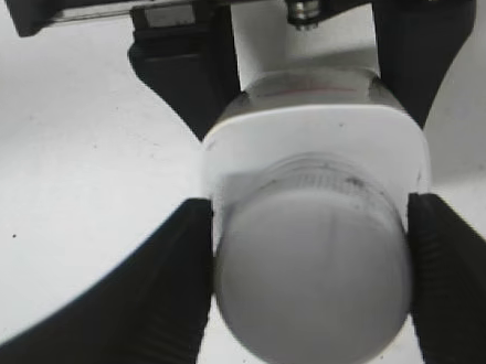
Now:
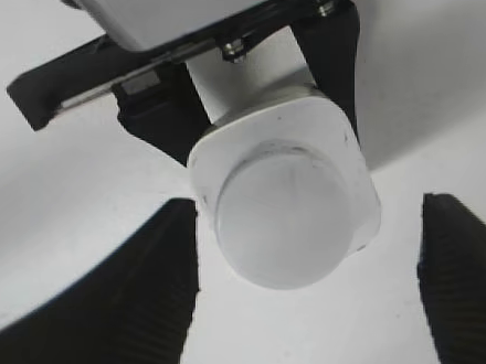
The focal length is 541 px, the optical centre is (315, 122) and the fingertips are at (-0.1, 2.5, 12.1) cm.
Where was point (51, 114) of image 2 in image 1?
[46, 20]
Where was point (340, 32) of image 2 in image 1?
[445, 28]
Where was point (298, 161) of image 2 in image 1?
[351, 207]
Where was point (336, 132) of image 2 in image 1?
[410, 168]
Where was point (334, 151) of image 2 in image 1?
[399, 192]
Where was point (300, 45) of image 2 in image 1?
[376, 18]
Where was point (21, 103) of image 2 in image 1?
out of view
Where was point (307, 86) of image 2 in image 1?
[370, 77]
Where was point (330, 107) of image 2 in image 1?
[411, 130]
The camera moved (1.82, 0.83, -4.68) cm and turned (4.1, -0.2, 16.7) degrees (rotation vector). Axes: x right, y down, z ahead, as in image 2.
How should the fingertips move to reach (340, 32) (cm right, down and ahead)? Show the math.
Match in image 1: (445, 28)
Lens distortion: small
Corrected for the turn = (445, 28) rotated by (-4.1, 0.2, -16.7) degrees = (419, 34)
Disparity in x = 419 − 340 = 79 px
Pixels from centre = 419 − 315 = 104 px
Depth = (focal length × move right − pixels from centre × move ahead) ÷ disparity = (541 × 1.82 − 104 × (-4.68)) ÷ 79 = (984.62 − (-486.72)) ÷ 79 = 1471.34 ÷ 79 = 18.6 cm
Right of the camera = (x − centre x) × depth ÷ focal length = (340 − 315) × 18.6 ÷ 541 = 0.9 cm
Down from the camera = (y − centre y) × depth ÷ focal length = (32 − 122) × 18.6 ÷ 541 = -3.1 cm
Offset = (right, down, depth) − fingertips = (0.9, -3.1, 18.6) − (-0.1, 2.5, 12.1) = (1.0, -5.6, 6.5) cm
Is that point where the fingertips would close? no
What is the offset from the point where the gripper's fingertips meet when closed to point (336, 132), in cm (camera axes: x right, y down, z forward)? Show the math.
Match in image 1: (410, 168)
Lens distortion: small
Corrected for the turn = (410, 168) rotated by (-4.1, 0.2, -16.7) degrees = (427, 177)
Disparity in x = 427 − 336 = 91 px
Pixels from centre = 427 − 315 = 112 px
Depth = (focal length × move right − pixels from centre × move ahead) ÷ disparity = (541 × 1.82 − 112 × (-4.68)) ÷ 91 = (984.62 − (-524.16)) ÷ 91 = 1508.78 ÷ 91 = 16.6 cm
Right of the camera = (x − centre x) × depth ÷ focal length = (336 − 315) × 16.6 ÷ 541 = 0.6 cm
Down from the camera = (y − centre y) × depth ÷ focal length = (132 − 122) × 16.6 ÷ 541 = 0.3 cm
Offset = (right, down, depth) − fingertips = (0.6, 0.3, 16.6) − (-0.1, 2.5, 12.1) = (0.7, -2.2, 4.5) cm
Is that point where the fingertips would close? no
